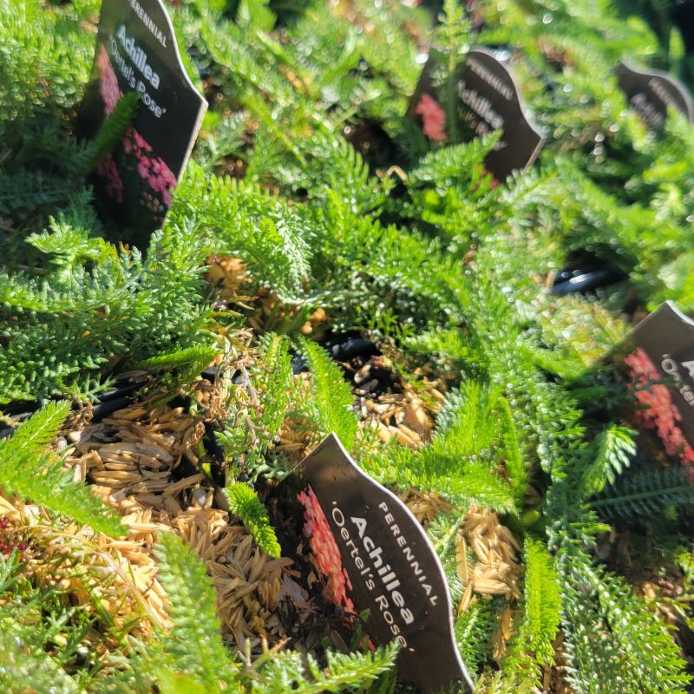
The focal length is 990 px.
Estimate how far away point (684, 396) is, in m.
0.293
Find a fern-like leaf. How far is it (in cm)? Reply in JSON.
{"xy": [191, 618], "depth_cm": 20.8}
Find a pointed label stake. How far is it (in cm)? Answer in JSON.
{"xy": [478, 110], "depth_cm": 35.8}
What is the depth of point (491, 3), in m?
0.463
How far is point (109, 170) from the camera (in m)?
0.298
